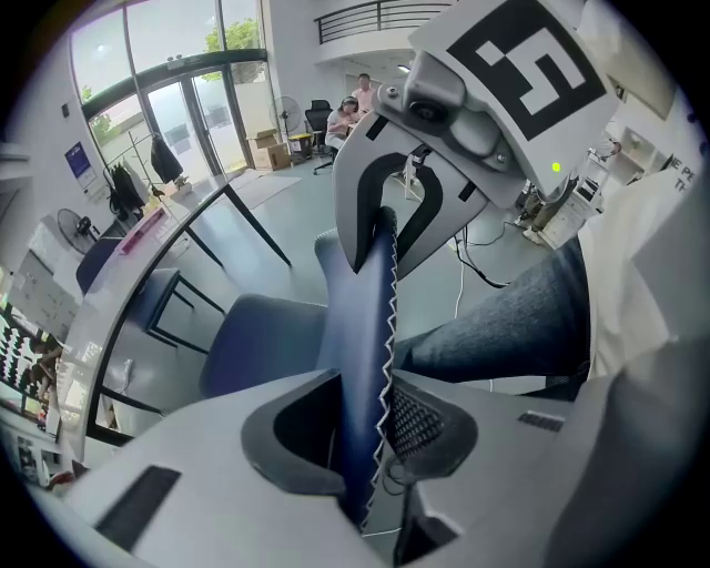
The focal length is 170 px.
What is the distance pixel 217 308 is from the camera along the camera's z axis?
3.175ft

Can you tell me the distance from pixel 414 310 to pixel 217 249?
188.3 cm

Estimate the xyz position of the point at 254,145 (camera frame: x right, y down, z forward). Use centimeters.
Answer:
(-204.2, -292.3, 251.5)

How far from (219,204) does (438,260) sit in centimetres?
312.9

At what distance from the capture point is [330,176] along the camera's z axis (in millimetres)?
2325

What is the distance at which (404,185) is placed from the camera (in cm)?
207.3

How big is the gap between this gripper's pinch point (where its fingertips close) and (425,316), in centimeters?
95.5

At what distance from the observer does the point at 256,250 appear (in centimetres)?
136.2

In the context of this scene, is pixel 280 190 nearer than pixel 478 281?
No

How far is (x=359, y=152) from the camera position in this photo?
8.5cm

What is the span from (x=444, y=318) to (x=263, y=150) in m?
4.054

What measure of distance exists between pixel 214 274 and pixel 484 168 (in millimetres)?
1727

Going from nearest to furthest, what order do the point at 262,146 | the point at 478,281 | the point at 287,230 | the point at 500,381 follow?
the point at 500,381
the point at 478,281
the point at 287,230
the point at 262,146

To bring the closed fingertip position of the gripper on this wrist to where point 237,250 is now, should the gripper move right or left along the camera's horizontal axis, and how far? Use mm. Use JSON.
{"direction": "left", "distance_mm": 1104}

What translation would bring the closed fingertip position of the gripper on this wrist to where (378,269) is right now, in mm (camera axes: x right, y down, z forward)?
(8, -66, 1)

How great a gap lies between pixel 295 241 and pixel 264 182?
1998 mm

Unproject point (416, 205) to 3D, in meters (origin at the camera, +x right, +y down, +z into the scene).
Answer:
(0.704, -0.936, 1.724)

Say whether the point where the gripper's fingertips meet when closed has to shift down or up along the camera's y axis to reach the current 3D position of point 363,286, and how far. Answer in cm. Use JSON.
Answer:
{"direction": "up", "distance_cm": 5.4}

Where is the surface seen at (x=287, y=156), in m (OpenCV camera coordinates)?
(-1.395, -2.764, 2.859)

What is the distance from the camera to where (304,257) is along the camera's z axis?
1277 mm

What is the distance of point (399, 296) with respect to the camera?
104.6 centimetres

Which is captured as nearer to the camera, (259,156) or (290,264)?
(290,264)

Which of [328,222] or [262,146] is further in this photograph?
[262,146]

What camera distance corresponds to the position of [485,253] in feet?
4.170

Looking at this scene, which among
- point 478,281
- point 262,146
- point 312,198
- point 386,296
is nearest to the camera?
point 386,296

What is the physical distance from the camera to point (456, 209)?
0.091 m
